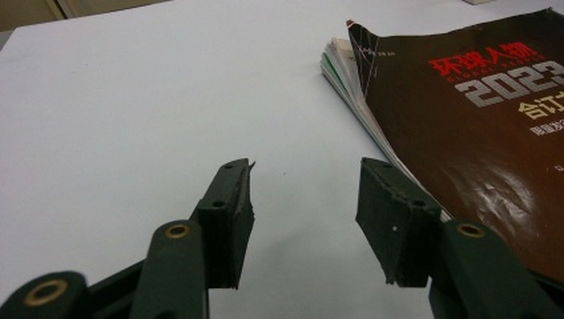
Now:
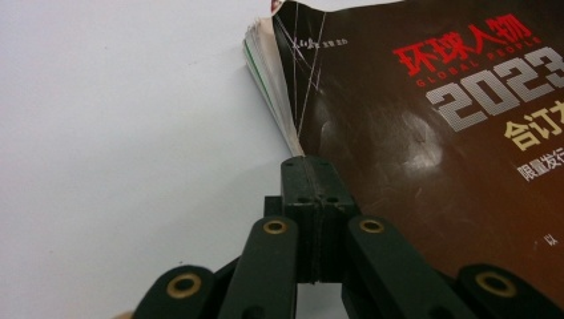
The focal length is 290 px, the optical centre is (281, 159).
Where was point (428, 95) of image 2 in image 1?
[457, 86]
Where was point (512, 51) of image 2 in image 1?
[522, 62]
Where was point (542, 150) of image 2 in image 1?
[550, 119]
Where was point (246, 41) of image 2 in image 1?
[325, 52]
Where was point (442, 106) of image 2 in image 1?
[467, 93]
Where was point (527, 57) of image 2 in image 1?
[534, 66]
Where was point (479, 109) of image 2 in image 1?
[497, 95]
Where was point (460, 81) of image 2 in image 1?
[481, 79]
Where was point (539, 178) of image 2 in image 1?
[548, 134]
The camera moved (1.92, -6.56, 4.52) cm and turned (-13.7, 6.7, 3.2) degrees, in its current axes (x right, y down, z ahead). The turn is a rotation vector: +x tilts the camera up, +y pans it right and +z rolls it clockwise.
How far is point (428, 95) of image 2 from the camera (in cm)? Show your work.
Match in image 1: (457, 86)
Lens distortion: small
Corrected for the turn = (457, 86) rotated by (13.7, -6.7, -3.2) degrees = (421, 4)
Disparity in y = 4 - 95 = -91 px
Pixels from centre = 4 - 159 = -155 px
Depth = (focal length × move down - pixels from centre × move ahead) / disparity = (290 × (-6.56) - (-155) × 4.52) / (-91) = (-1902.4 - (-700.6)) / (-91) = -1201.8 / (-91) = 13.2 cm
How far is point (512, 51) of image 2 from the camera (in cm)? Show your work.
Match in image 1: (522, 62)
Lens distortion: small
Corrected for the turn = (522, 62) rotated by (13.7, -6.7, -3.2) degrees = (486, -24)
Disparity in y = -24 - 51 = -75 px
Pixels from centre = -24 - 159 = -183 px
Depth = (focal length × move down - pixels from centre × move ahead) / disparity = (290 × (-6.56) - (-183) × 4.52) / (-75) = (-1902.4 - (-827.16)) / (-75) = -1075.24 / (-75) = 14.3 cm
